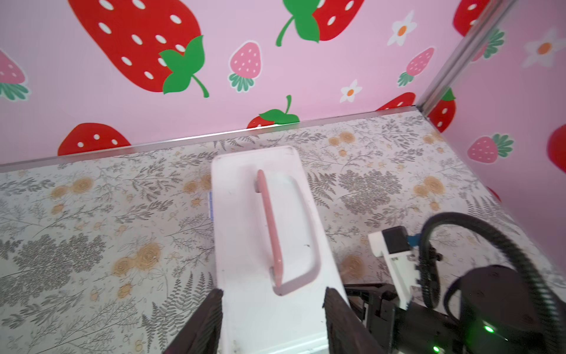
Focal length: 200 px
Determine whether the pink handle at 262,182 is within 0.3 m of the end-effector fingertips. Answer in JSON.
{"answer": true}
